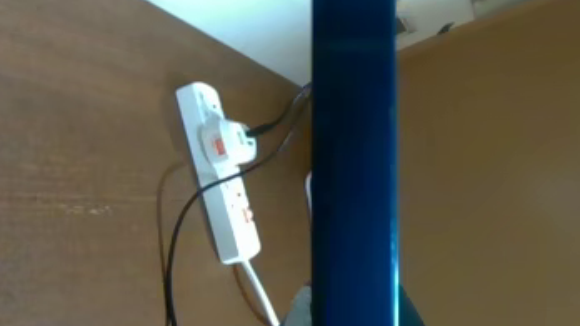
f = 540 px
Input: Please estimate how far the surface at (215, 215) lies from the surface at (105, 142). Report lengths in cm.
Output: The segment joining the surface at (215, 215) and the surface at (105, 142) has a length of 15.4 centimetres.
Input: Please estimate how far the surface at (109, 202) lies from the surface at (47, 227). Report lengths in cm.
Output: The segment joining the surface at (109, 202) and the surface at (47, 227) has a length of 6.9 centimetres.
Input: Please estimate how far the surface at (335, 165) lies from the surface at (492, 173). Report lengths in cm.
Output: The segment joining the surface at (335, 165) and the surface at (492, 173) has a length of 93.4 centimetres.
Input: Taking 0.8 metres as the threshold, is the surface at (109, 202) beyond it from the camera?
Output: no
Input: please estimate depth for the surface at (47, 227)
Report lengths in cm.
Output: The camera sees the surface at (47, 227) at a depth of 41.1 centimetres.
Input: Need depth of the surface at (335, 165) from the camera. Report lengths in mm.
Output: The distance between the lens and the surface at (335, 165) is 67 millimetres.
